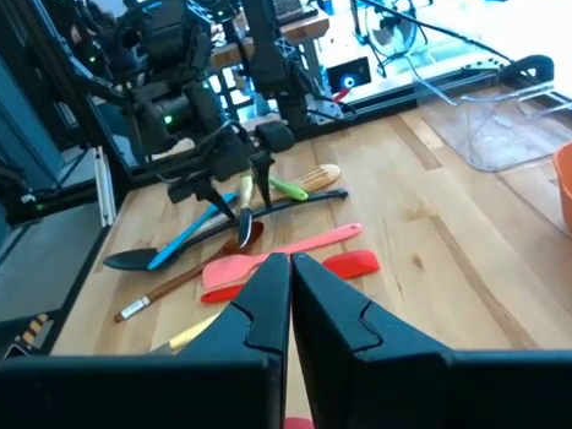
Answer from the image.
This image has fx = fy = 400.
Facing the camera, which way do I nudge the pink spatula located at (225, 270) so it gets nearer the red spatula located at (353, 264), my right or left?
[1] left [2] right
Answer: [1] left
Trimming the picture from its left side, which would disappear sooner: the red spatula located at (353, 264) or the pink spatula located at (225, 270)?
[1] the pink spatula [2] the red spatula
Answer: [1] the pink spatula
